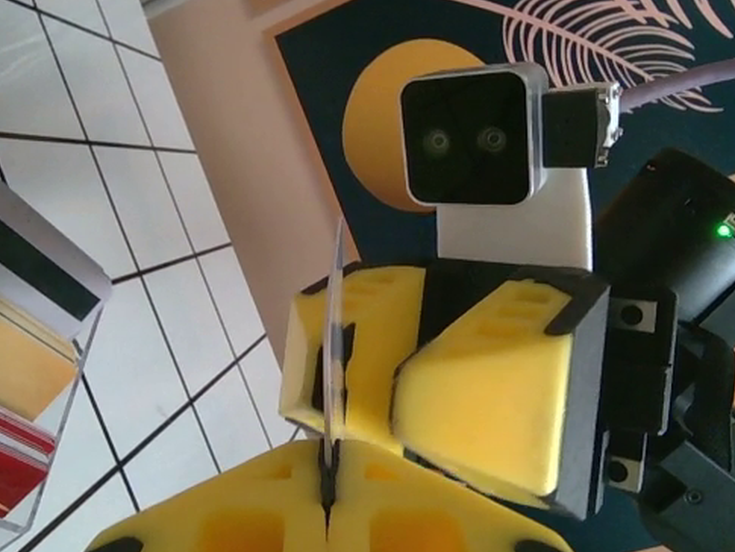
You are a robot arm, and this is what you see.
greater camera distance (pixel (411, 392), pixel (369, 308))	pixel (369, 308)
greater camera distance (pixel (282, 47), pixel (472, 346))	pixel (282, 47)
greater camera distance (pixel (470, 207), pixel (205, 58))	pixel (205, 58)
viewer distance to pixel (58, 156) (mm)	370
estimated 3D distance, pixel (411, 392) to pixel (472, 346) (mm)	17
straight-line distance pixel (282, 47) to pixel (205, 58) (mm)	89
